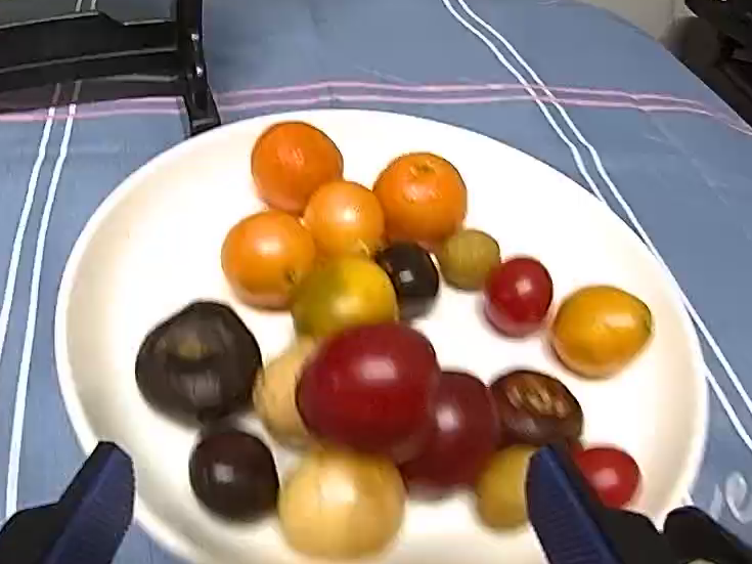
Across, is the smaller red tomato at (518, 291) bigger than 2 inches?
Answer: No
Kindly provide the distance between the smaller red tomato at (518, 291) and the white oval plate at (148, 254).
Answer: Approximately 6.0 inches
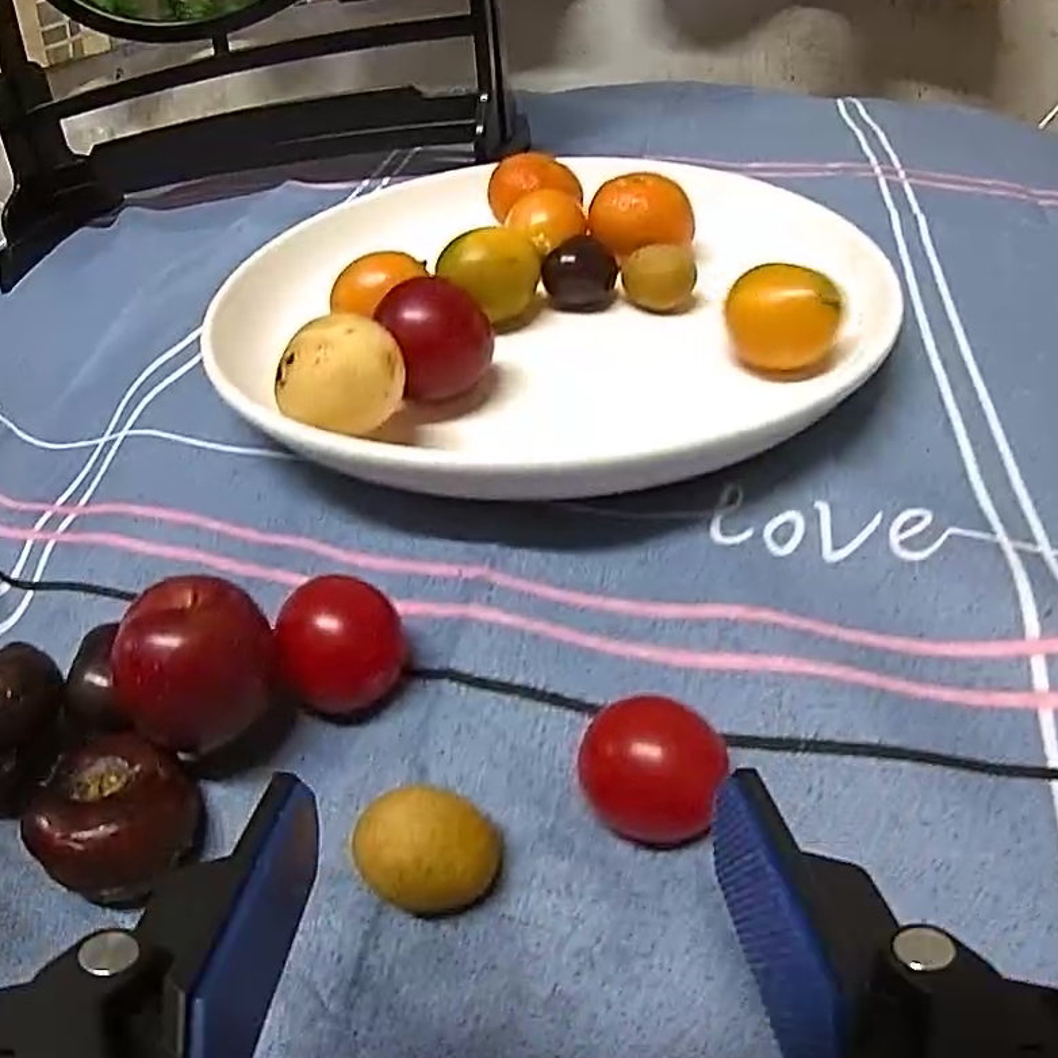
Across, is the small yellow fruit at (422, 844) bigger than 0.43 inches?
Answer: Yes
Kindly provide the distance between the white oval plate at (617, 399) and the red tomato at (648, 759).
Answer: Approximately 5.8 inches
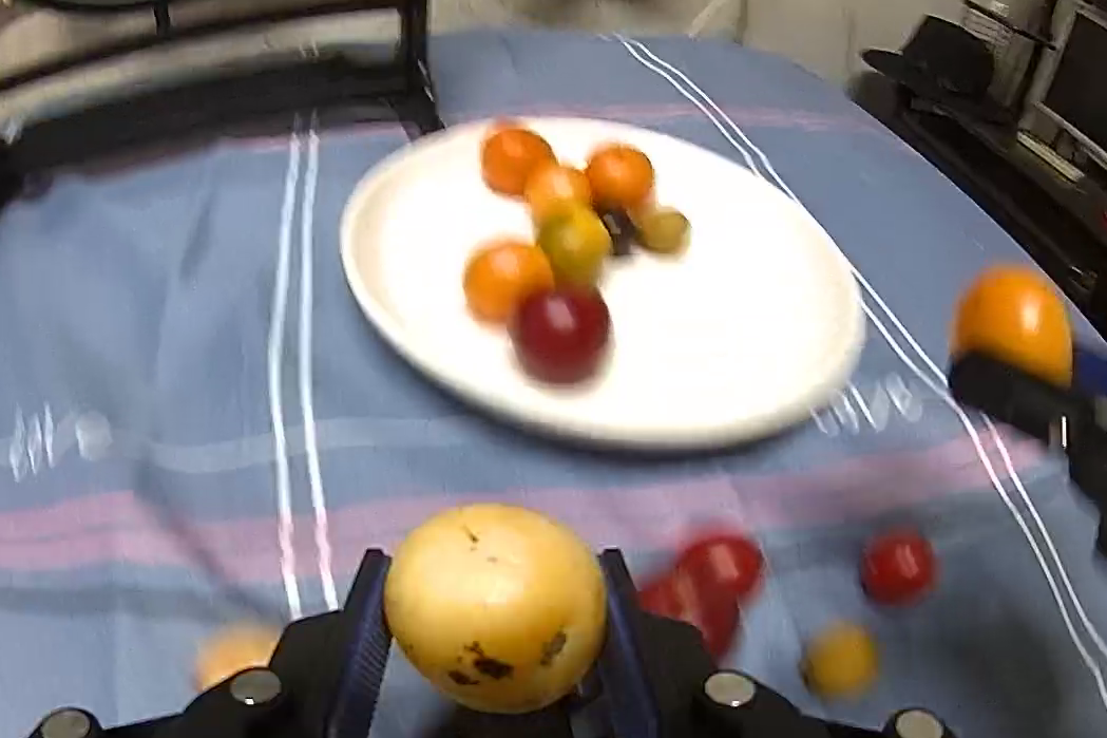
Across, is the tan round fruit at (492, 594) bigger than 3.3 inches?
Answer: No
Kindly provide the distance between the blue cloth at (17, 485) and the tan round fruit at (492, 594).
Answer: Approximately 9.5 inches
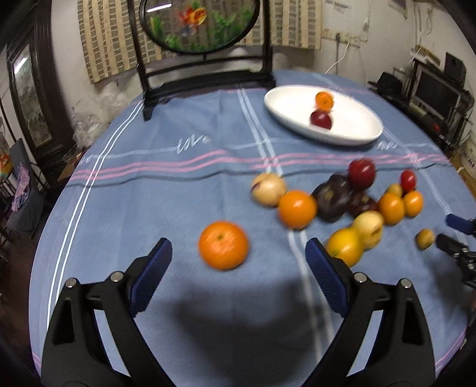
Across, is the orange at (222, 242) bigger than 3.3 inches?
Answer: No
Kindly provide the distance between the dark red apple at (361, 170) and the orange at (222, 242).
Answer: Approximately 7.0 inches
